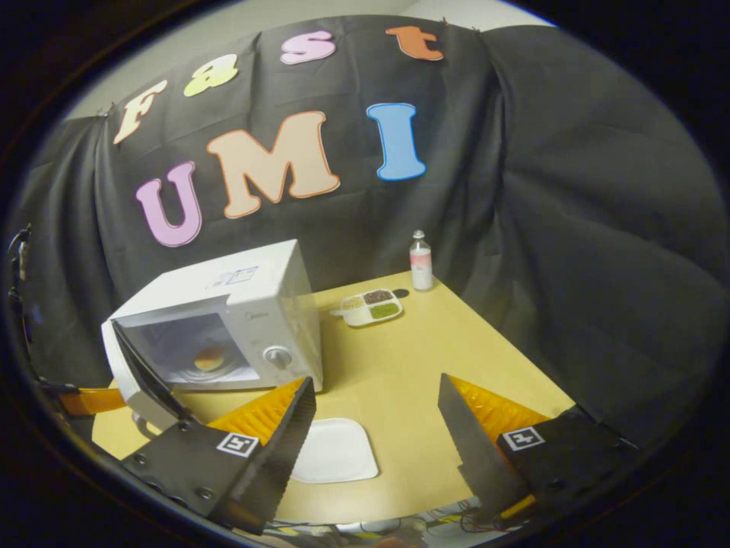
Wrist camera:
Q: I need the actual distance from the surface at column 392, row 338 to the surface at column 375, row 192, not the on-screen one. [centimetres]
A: 48 cm.
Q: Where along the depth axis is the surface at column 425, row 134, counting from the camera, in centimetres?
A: 64 cm.
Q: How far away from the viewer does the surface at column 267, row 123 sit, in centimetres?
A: 54 cm.
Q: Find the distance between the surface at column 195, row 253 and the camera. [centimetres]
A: 65 cm.
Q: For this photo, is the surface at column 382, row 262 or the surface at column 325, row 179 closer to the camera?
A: The surface at column 325, row 179.
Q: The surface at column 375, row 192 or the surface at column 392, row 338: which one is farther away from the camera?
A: The surface at column 375, row 192.
